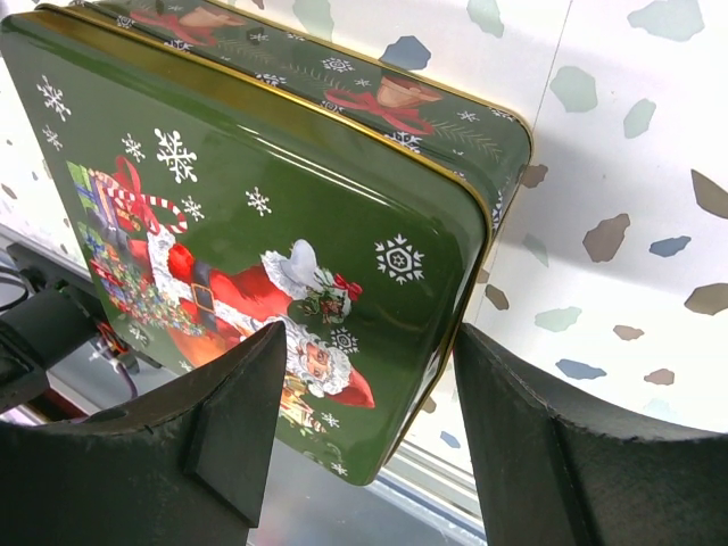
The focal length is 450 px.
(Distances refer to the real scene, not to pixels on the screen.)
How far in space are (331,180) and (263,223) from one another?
1.27 inches

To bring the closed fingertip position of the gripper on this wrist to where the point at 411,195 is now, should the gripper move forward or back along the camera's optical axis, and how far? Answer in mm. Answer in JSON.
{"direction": "back", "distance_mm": 39}

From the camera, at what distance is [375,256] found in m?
0.122

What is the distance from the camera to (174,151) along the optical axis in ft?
0.447

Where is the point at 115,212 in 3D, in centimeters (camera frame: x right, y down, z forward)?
(-10.1, -2.7, 17.5)

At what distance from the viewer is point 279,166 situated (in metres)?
0.120

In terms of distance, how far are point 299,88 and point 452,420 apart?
0.205 m

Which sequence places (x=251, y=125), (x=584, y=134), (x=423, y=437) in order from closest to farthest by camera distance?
1. (x=251, y=125)
2. (x=584, y=134)
3. (x=423, y=437)

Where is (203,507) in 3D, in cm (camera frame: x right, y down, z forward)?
(-3.0, 4.0, 7.8)

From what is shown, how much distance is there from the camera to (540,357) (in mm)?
205

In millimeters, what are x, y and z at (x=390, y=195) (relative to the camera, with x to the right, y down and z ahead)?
(4, -21, 110)

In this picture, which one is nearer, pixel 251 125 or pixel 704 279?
pixel 251 125

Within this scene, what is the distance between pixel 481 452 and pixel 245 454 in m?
0.058

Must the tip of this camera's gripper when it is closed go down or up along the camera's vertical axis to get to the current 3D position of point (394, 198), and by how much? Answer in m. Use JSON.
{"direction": "up", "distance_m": 0.038}

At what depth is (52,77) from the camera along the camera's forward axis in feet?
0.467

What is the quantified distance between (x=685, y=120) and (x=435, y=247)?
0.086 meters

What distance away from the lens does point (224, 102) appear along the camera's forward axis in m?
0.125

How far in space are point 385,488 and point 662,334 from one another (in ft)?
0.841

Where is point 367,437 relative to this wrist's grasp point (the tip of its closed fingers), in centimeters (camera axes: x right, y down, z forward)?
(-0.1, 4.4, 2.8)

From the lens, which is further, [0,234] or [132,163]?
[0,234]

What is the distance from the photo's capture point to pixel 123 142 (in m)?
0.146

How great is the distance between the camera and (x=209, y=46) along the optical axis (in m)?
0.149

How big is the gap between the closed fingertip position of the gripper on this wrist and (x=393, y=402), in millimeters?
27

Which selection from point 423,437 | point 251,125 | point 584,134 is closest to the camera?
point 251,125

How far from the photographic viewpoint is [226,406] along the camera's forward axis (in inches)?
3.54

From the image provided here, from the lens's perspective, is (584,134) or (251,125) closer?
(251,125)

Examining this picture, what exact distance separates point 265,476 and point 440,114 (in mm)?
119
